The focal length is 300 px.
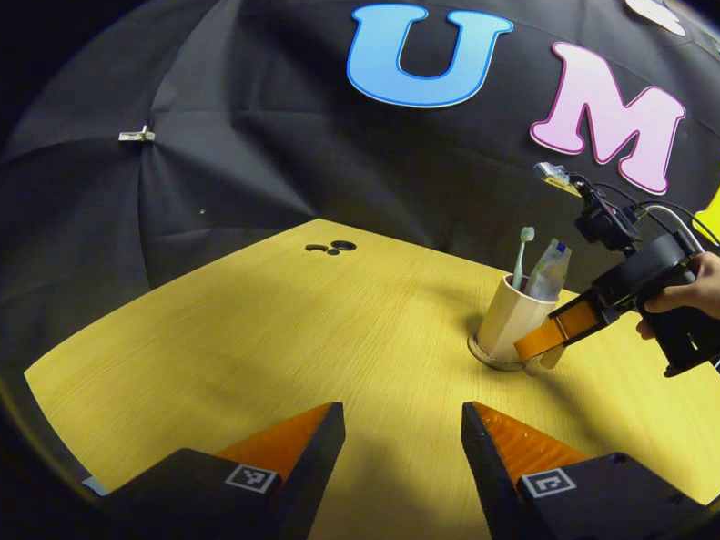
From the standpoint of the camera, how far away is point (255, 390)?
9.36 inches

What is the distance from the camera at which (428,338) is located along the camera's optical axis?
1.177ft

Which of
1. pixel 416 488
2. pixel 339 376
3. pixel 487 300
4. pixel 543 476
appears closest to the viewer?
pixel 543 476

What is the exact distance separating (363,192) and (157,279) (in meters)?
0.574

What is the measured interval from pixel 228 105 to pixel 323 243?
469mm

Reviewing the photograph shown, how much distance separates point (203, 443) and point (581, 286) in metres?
0.784

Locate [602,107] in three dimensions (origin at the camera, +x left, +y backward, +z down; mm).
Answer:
(-451, -334, -379)

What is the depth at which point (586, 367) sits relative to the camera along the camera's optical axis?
309 millimetres

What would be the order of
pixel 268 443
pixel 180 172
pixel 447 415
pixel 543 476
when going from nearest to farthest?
pixel 543 476, pixel 268 443, pixel 447 415, pixel 180 172

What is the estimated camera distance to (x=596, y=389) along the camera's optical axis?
10.30 inches

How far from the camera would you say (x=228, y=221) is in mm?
674

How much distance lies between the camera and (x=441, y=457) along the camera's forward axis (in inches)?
7.46

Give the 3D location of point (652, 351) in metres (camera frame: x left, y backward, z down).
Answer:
(-0.585, -0.343, 0.189)

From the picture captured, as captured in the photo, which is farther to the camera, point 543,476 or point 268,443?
point 268,443

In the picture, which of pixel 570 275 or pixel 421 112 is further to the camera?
pixel 570 275

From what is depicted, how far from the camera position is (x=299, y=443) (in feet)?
0.339

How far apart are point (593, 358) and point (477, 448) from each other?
398 millimetres

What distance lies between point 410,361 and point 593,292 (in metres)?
0.214

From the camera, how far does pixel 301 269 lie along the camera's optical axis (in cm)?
49.1

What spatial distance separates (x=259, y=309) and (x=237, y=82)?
0.625 metres

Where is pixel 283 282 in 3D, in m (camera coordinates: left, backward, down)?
(0.118, -0.435, 0.021)

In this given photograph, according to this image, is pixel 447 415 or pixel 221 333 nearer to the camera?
pixel 447 415

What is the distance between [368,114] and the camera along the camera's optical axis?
540mm
